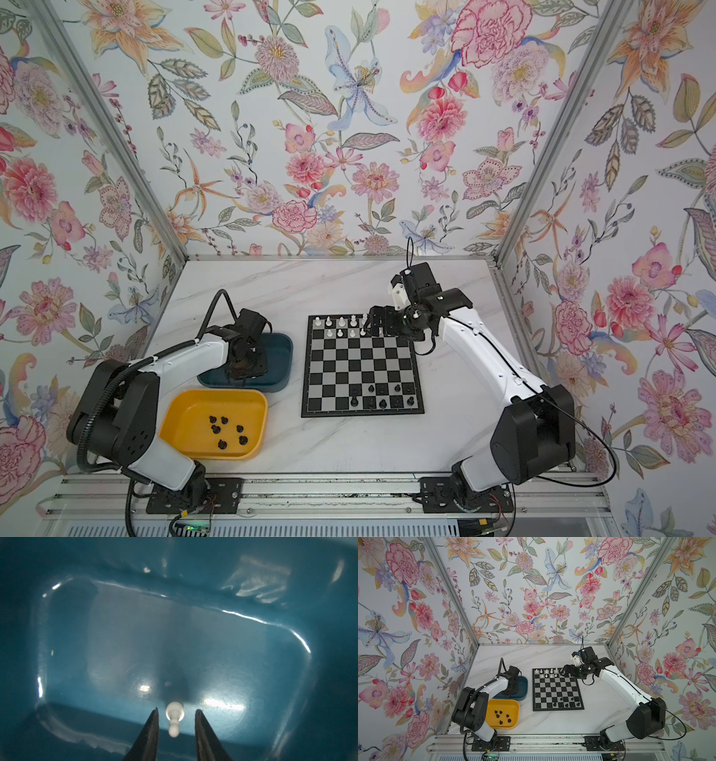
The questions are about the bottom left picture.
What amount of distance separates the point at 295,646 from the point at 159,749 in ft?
0.471

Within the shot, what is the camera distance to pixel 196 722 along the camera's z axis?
0.090m

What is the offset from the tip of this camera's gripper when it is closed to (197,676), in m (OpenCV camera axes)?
(0.018, -0.027, 0.013)

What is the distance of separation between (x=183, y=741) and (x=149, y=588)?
0.423 ft

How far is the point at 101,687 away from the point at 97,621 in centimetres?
5.4

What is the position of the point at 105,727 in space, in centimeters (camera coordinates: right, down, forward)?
(-6.7, 7.1, 11.7)

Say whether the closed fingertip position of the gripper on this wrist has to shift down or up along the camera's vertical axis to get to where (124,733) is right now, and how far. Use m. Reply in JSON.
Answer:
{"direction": "down", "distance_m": 0.025}

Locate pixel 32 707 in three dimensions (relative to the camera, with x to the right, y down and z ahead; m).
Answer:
(-0.123, 0.049, 0.107)

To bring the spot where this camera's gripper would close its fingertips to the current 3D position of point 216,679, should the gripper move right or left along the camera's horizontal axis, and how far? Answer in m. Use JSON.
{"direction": "right", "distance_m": 0.034}

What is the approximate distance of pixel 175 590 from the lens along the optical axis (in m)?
0.094

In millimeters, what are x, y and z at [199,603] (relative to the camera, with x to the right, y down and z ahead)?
(17, -30, 96)

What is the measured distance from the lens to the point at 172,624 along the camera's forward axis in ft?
0.326

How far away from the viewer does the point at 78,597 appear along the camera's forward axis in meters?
0.096

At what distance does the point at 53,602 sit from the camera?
0.316ft

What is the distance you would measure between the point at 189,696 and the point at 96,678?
0.083m

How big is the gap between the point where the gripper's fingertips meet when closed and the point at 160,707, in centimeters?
2.4

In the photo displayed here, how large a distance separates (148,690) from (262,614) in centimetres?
10.9

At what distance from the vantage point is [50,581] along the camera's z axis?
0.090 meters

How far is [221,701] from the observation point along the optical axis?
0.364 ft

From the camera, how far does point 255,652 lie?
0.335ft

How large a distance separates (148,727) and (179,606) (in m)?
0.079

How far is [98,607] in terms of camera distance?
9.9 cm
